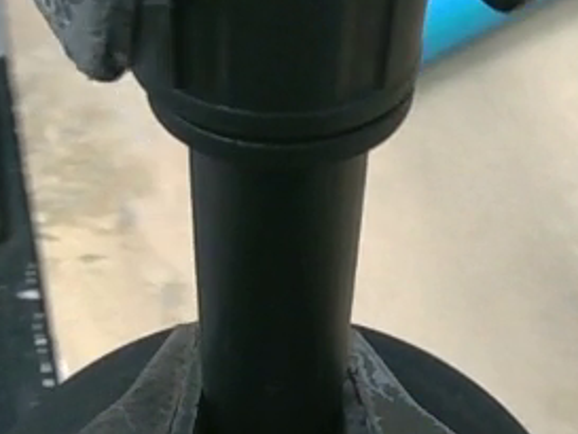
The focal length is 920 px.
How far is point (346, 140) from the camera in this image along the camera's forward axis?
83 mm

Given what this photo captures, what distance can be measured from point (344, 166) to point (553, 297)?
301mm

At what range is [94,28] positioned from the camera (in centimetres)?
6.7

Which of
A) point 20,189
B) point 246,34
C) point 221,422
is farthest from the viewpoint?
point 20,189

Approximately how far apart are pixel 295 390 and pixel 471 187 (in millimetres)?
310

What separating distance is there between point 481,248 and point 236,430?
0.304 m

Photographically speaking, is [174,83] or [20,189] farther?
[20,189]

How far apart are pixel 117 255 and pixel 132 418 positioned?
0.380m

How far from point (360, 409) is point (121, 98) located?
42.9cm

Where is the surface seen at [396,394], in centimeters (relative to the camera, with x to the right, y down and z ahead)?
(1.2, 2.0, 10.7)

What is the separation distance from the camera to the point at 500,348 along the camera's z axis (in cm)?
36.9

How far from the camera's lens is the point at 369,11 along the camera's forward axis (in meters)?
0.073

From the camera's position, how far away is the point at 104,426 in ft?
0.319

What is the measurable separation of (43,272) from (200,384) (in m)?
0.403

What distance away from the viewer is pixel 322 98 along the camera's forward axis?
0.256 feet

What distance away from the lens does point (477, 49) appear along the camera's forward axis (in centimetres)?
42.2

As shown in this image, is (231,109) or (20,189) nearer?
(231,109)

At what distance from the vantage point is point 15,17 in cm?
57.5

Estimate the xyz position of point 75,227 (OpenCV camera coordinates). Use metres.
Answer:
(-0.115, 0.005, 0.492)

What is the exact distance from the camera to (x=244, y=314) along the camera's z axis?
0.096m

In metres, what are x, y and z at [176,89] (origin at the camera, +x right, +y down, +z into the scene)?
(-0.010, -0.011, 0.080)

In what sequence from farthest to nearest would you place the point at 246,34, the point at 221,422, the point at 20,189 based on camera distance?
1. the point at 20,189
2. the point at 221,422
3. the point at 246,34
